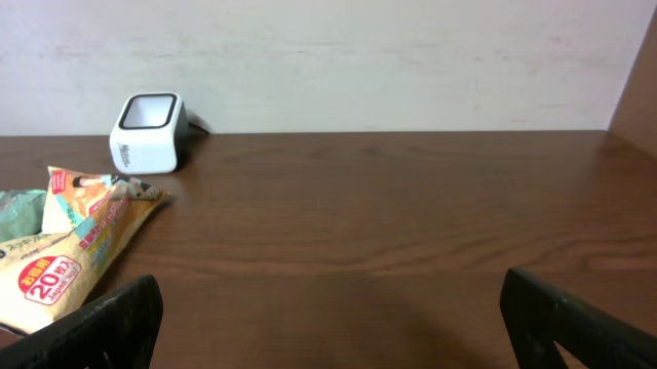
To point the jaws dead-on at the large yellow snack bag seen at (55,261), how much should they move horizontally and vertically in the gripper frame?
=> Move the gripper 8.5 inches left and 3.8 inches down.
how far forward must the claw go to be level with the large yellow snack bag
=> Approximately 5.5 inches.
